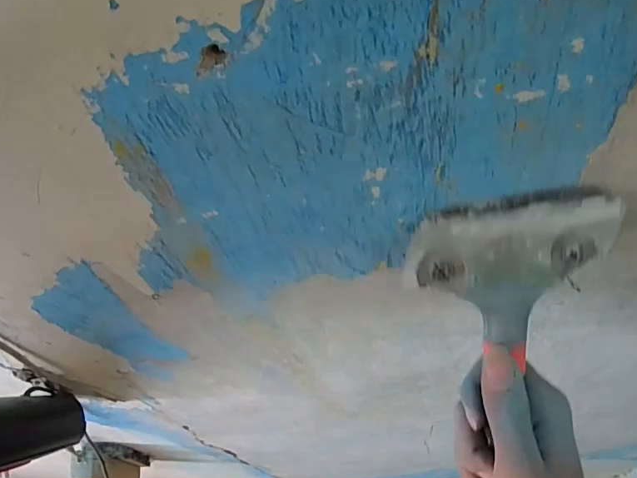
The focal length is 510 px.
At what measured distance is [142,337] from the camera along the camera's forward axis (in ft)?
1.12

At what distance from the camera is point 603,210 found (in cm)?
20.4

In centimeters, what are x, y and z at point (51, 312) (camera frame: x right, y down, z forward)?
(-17.8, 3.9, 30.4)

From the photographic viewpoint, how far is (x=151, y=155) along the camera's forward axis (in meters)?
0.20

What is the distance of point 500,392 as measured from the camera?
0.719 ft

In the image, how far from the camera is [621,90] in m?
0.16

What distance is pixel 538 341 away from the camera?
350mm

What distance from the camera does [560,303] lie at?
30.1 cm

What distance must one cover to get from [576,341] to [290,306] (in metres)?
0.22

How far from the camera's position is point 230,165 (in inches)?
8.14

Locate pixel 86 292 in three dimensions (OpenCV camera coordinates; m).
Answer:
(-0.141, 0.026, 0.287)

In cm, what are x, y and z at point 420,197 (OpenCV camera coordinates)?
(4.4, -1.9, 22.3)

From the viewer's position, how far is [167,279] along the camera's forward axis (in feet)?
0.91
